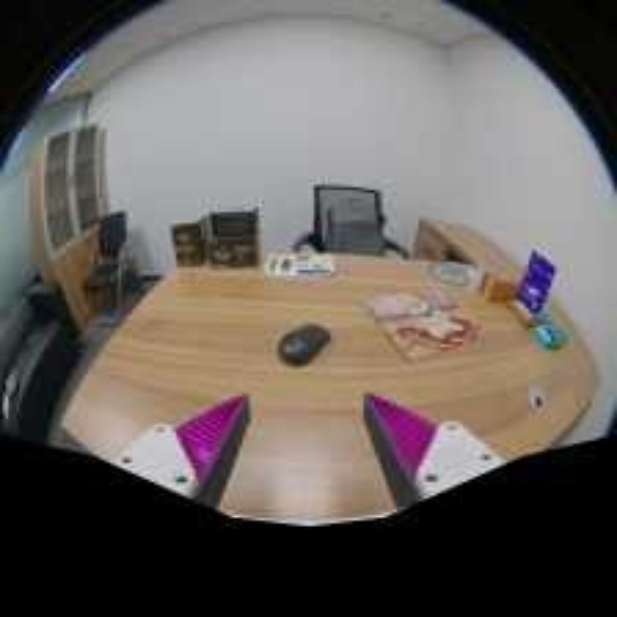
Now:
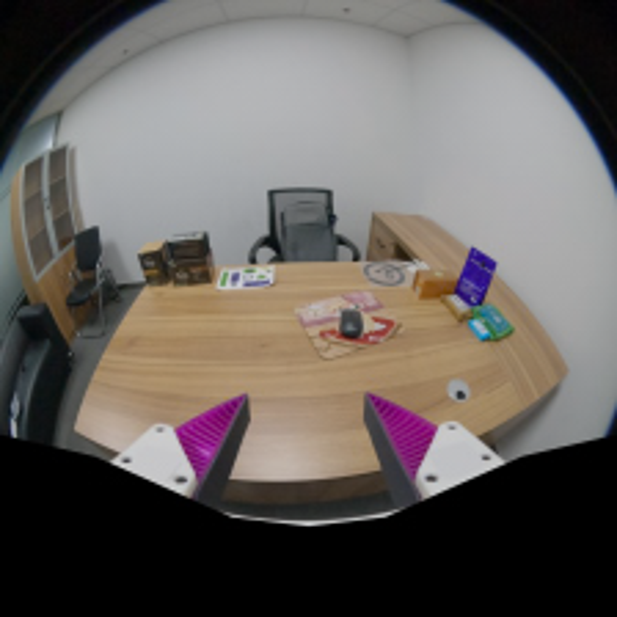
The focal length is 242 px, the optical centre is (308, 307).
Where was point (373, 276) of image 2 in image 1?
[438, 276]
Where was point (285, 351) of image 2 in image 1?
[360, 348]
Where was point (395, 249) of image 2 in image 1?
[446, 254]
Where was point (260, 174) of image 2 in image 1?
[303, 171]
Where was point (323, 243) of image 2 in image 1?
[372, 244]
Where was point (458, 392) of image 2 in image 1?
[537, 398]
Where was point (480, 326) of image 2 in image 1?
[544, 333]
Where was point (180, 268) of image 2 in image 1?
[221, 245]
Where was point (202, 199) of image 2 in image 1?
[240, 193]
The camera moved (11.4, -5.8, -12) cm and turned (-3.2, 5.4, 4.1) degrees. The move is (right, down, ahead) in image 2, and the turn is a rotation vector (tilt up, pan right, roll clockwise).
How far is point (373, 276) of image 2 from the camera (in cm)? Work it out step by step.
In image 1: (438, 276)
Lens distortion: too large to triangulate
Depth ≈ 84.5 cm
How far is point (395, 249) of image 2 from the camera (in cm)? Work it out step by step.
In image 1: (446, 254)
Lens distortion: too large to triangulate
Depth ≈ 127.7 cm
